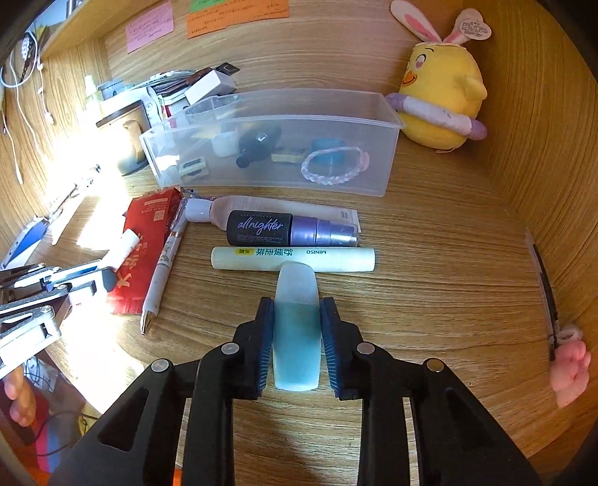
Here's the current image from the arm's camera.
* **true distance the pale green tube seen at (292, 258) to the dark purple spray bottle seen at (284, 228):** 0.020 metres.
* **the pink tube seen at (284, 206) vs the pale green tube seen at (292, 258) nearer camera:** The pale green tube.
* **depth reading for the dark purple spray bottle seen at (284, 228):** 0.147 metres.
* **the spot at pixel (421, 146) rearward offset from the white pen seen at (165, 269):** 0.133 metres.
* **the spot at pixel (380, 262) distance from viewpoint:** 0.151 metres.
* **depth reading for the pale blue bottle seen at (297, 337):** 0.101 metres.
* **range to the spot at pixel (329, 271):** 0.142 metres.
